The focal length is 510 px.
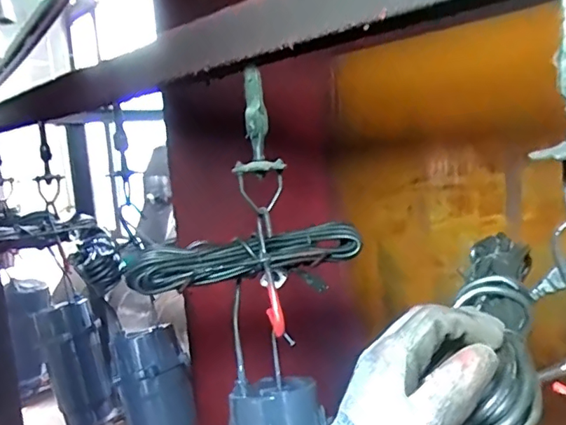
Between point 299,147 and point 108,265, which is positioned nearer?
point 108,265

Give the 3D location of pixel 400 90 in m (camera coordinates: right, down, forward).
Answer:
(0.338, -0.350, 1.477)

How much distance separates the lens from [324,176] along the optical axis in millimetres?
1676

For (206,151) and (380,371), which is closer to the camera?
(380,371)

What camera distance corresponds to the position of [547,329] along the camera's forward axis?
1.156 meters

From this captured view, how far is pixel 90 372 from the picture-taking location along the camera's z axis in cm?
133.0

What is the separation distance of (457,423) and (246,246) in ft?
1.641

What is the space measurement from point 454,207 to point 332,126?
1.669 feet

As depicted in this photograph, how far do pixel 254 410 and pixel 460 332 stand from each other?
46.5 centimetres

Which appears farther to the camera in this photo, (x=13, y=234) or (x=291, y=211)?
(x=291, y=211)

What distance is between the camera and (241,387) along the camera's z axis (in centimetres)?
74.7

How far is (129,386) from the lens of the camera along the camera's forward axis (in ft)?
3.317

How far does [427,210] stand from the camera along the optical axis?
1.387 metres

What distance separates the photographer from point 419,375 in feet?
1.099

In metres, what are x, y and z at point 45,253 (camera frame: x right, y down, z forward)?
(-0.782, 0.135, 1.691)

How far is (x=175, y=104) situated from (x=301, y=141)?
0.597 meters

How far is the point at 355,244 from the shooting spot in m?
0.809

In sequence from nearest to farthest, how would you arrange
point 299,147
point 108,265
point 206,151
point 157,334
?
point 108,265
point 157,334
point 206,151
point 299,147

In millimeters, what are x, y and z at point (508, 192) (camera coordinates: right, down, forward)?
(543, -48, 1235)

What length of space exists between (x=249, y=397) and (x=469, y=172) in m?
0.864

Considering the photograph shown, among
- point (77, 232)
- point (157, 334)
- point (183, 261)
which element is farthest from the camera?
point (77, 232)

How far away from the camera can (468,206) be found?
4.245 ft

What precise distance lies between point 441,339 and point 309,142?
138.9 centimetres
